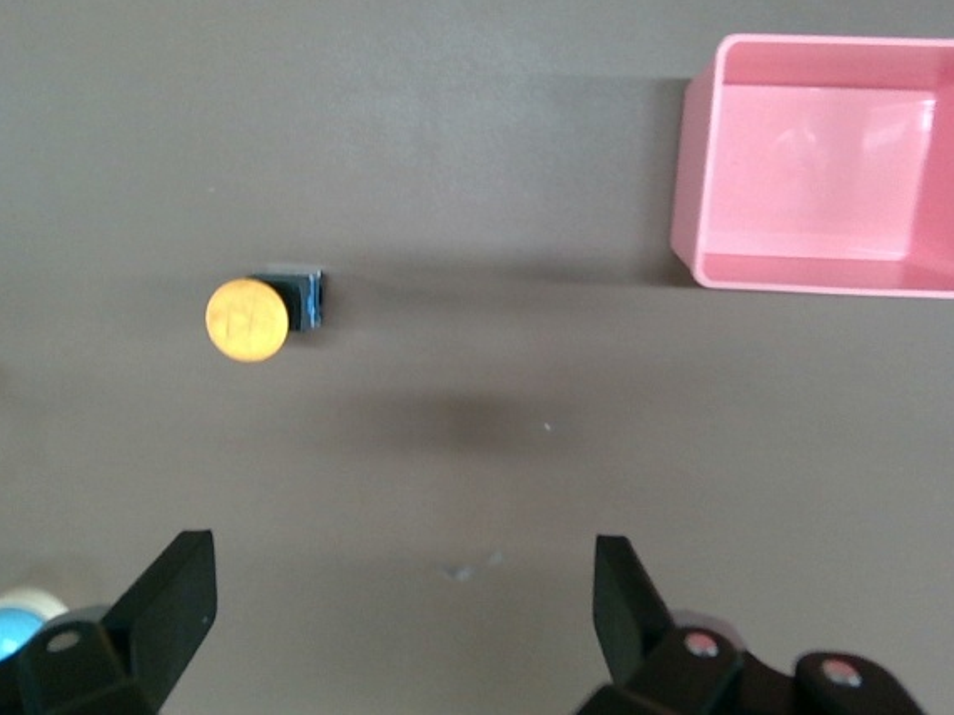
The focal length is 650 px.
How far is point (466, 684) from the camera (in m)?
0.424
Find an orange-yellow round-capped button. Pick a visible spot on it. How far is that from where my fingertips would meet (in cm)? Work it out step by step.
Where the fingertips would meet: pixel (411, 552), depth: about 16.4 cm
Orange-yellow round-capped button: pixel (246, 321), depth: about 29.9 cm
Forward = object depth - fingertip depth = 29.9 - 16.4 = 13.5 cm
Right of the fingertips: about -8.5 cm
Down from the fingertips: about -5.7 cm
Straight-line distance = sqrt(forward^2 + right^2 + down^2) = sqrt(13.5^2 + (-8.5)^2 + (-5.7)^2) = 16.9 cm
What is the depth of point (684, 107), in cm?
34.3
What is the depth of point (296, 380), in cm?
38.7
